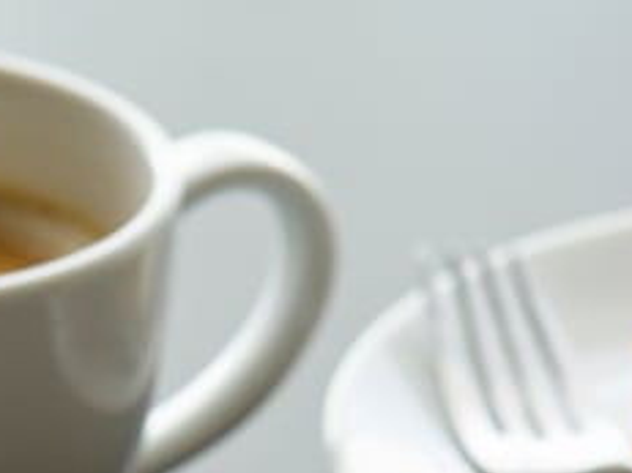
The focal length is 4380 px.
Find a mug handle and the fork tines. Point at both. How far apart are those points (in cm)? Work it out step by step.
Mug handle: pixel (266, 313), depth ~ 65.7 cm
Fork tines: pixel (502, 340), depth ~ 69.2 cm
Difference across the image ~ 3.7 cm
Depth difference = 69.2 - 65.7 = 3.5 cm
Total distance = sqrt(difference across the image**2 + depth difference**2) = sqrt(3.7**2 + 3.5**2) = 5.1 cm
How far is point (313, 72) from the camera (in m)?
0.831
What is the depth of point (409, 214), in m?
0.771
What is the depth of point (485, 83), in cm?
83.6
